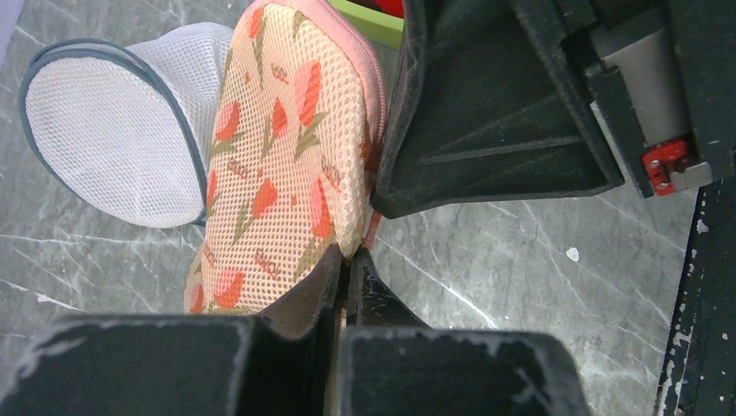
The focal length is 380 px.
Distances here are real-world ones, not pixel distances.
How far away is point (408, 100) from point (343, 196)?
0.05 m

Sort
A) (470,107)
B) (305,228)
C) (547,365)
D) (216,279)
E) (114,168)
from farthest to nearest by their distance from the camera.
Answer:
(114,168)
(216,279)
(305,228)
(470,107)
(547,365)

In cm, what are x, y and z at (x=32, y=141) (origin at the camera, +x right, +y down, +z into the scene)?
(-28.2, -5.8, 31.2)

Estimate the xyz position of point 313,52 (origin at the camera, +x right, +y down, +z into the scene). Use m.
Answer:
(-0.020, -0.058, 0.138)

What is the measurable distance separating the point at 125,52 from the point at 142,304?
22.6cm

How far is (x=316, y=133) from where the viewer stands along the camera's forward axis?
0.14 meters

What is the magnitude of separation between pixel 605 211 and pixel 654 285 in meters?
0.06

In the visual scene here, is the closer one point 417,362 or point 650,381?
point 417,362

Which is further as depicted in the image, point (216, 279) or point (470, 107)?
point (216, 279)

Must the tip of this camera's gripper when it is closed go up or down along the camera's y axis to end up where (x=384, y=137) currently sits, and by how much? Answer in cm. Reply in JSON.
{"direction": "up", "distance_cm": 4.1}

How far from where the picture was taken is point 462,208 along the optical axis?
1.000 ft

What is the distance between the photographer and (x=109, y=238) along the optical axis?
1.213 ft

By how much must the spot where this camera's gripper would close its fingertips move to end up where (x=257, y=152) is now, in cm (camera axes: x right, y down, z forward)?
(-5.2, -4.8, 4.9)

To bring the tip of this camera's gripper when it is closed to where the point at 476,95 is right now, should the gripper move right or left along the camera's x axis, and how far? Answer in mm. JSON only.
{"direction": "right", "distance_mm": 33}

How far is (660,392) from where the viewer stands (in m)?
0.26

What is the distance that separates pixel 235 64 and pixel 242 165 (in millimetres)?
57

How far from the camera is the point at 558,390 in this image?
0.03 metres

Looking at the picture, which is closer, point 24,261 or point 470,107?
point 470,107

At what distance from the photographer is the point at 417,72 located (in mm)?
80

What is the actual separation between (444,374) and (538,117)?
80mm

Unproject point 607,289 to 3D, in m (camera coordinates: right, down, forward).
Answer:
(0.179, 0.059, 0.276)

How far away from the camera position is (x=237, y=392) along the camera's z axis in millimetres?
32

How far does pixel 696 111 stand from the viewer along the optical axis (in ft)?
0.21

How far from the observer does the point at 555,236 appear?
0.29 metres

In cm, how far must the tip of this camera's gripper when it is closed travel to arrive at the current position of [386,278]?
16.6

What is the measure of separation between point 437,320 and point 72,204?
38.4 centimetres

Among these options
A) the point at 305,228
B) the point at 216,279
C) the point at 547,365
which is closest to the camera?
the point at 547,365
